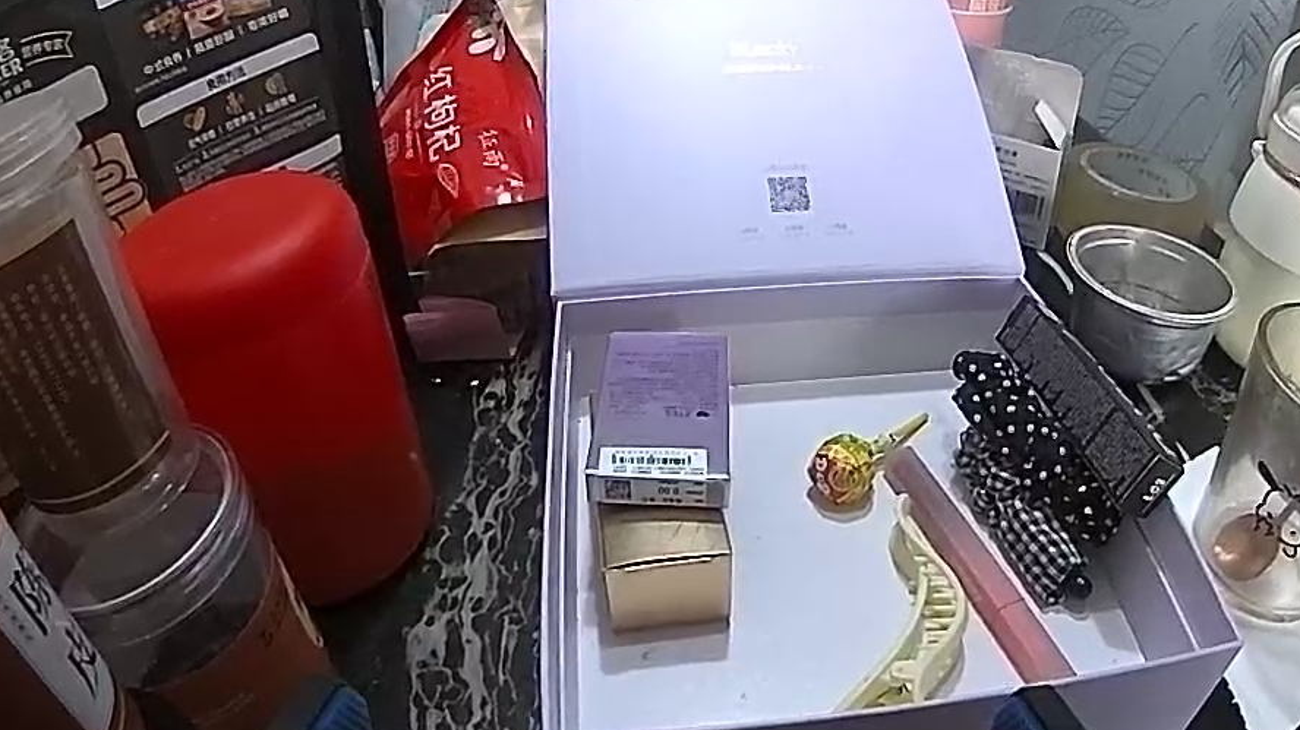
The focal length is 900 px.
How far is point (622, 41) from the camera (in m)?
0.43
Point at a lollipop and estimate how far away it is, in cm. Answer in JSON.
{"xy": [841, 473], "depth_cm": 35.4}
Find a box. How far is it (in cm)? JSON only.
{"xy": [767, 142], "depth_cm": 41.2}
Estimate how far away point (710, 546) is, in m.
0.30
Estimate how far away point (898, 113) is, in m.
0.42
